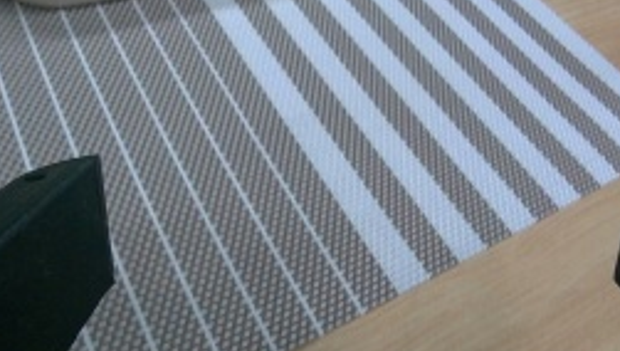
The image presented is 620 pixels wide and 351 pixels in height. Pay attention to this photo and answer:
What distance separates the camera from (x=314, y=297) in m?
0.144

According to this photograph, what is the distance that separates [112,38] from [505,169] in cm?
14.3

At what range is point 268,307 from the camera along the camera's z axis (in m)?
0.140

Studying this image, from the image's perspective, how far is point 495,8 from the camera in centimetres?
23.9

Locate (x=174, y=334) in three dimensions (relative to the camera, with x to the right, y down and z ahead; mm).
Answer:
(-33, 39, 132)

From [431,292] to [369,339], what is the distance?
2.4 centimetres

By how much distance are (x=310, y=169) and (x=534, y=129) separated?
89 mm

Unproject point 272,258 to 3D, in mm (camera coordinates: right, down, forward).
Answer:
(-10, 23, 148)

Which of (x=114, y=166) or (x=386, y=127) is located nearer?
(x=114, y=166)

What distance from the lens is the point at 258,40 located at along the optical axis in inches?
7.82

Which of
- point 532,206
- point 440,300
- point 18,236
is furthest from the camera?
point 532,206

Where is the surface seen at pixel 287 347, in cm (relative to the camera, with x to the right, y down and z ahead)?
(-0.5, 4.3, 13.5)

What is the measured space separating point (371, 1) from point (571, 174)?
10.6 centimetres

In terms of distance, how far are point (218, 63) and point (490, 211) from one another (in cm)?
10.5

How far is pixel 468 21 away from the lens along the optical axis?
229 mm

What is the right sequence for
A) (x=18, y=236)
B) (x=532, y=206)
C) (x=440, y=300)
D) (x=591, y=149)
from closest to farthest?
(x=18, y=236) < (x=440, y=300) < (x=532, y=206) < (x=591, y=149)

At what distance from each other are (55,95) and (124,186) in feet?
0.137

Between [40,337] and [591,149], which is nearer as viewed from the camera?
[40,337]

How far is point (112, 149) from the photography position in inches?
6.29

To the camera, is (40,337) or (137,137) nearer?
(40,337)

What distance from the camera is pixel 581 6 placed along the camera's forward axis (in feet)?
0.837

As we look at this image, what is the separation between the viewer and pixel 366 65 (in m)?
0.201

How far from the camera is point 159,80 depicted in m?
0.179
